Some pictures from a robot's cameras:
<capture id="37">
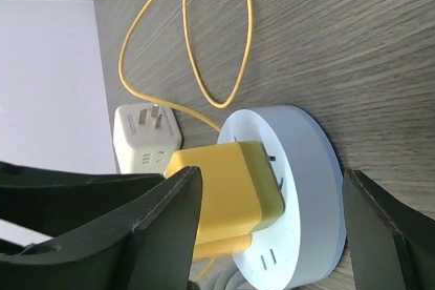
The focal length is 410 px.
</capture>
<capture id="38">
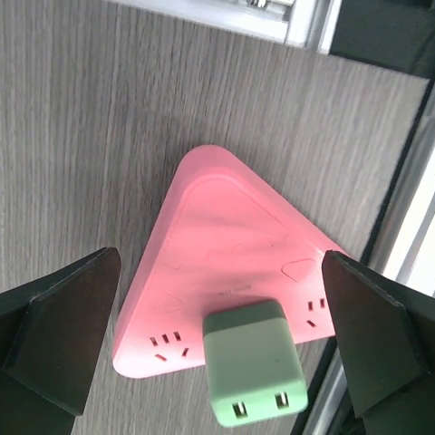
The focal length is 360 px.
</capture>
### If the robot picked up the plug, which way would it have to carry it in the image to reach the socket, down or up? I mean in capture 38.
up

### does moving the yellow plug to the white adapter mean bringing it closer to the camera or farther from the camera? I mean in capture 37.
farther

